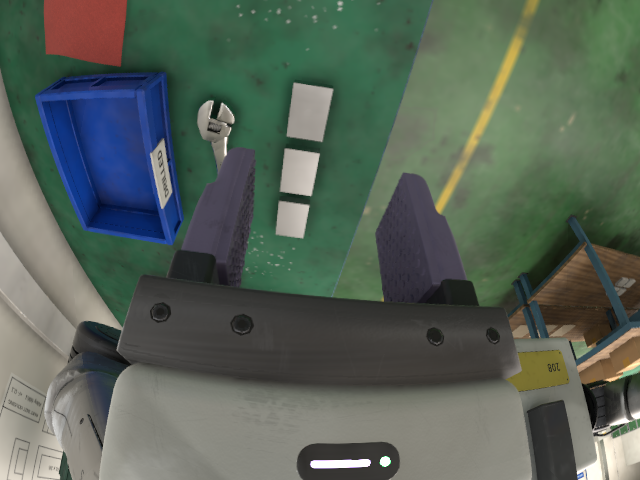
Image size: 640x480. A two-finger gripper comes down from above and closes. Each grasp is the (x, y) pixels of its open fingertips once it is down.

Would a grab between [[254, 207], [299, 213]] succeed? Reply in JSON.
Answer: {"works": false, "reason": "finger_hits_object"}

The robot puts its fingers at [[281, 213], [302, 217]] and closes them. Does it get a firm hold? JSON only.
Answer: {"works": false, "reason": "too_narrow"}

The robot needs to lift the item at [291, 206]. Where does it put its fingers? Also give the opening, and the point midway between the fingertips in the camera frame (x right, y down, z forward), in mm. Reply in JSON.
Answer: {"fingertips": [[271, 213], [312, 219]], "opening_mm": 72, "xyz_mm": [-48, -41, 544]}

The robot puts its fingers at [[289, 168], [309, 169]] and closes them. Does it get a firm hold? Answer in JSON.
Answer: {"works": false, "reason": "too_narrow"}

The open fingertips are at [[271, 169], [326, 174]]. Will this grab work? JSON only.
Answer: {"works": true}

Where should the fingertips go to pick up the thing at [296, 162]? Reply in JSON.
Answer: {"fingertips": [[276, 165], [322, 172]]}

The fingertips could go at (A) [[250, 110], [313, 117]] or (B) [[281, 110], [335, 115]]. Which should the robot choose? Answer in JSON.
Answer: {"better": "B", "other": "finger_hits_object"}

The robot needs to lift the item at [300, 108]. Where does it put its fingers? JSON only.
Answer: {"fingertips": [[282, 106], [335, 114]]}

